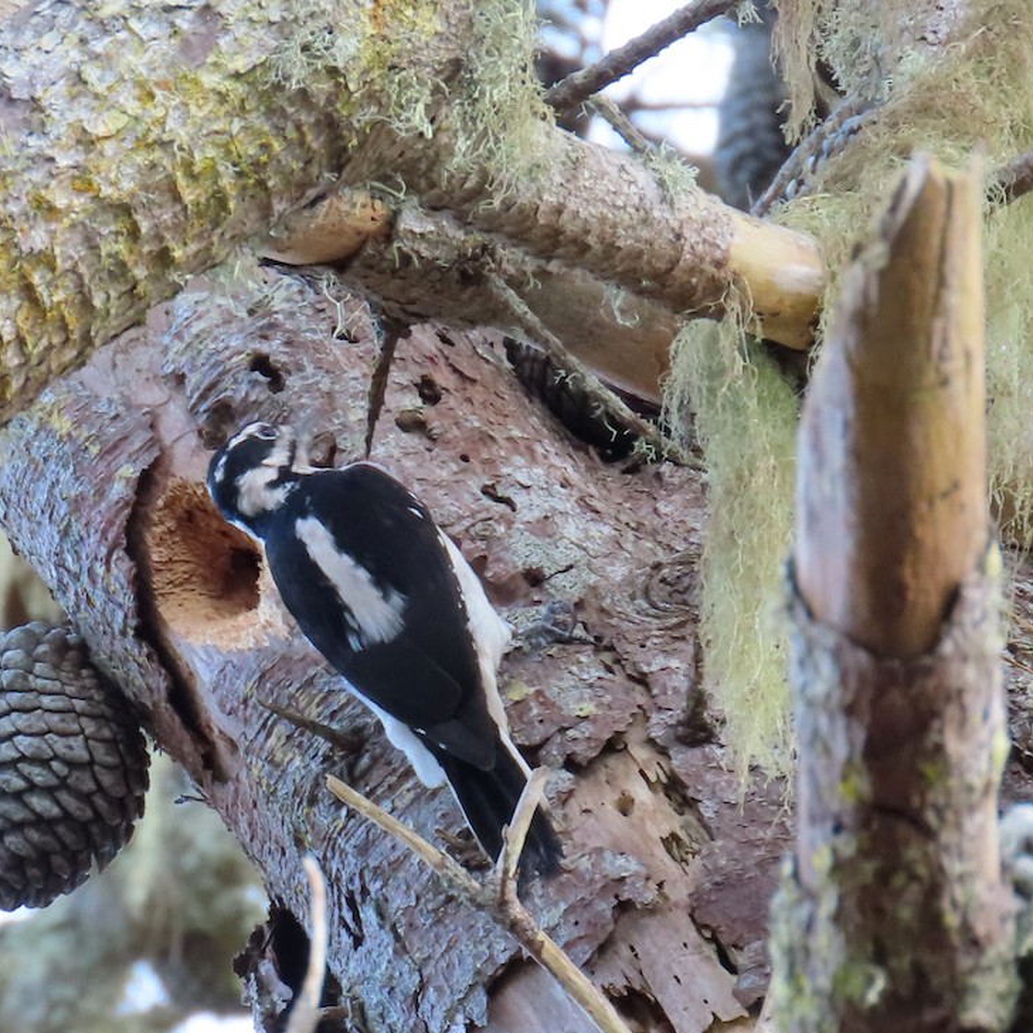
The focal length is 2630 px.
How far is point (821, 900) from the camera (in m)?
0.498
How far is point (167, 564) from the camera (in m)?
0.960
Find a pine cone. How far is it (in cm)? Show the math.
Location: (31, 767)
Edges: (31, 624), (34, 907)
Size in the image = √((34 - 31)² + (907 - 624)²) = 283 px
Actual size ≈ 10.4 cm
Depth = focal length · actual size / size in the image = 2630 · 10.4 / 283 = 96.7 cm
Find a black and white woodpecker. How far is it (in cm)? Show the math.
Location: (388, 619)
Edges: (252, 425), (559, 865)
Size in the image = √((559 - 252)² + (865 - 425)²) = 537 px
Actual size ≈ 19.2 cm
Depth = focal length · actual size / size in the image = 2630 · 19.2 / 537 = 94.0 cm
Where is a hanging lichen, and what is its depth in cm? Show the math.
Location: (743, 526)
Edges: (729, 318), (763, 767)
Size in the image = √((763 - 729)² + (767 - 318)²) = 450 px
Actual size ≈ 14.1 cm
Depth = focal length · actual size / size in the image = 2630 · 14.1 / 450 = 82.4 cm
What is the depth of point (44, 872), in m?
0.972
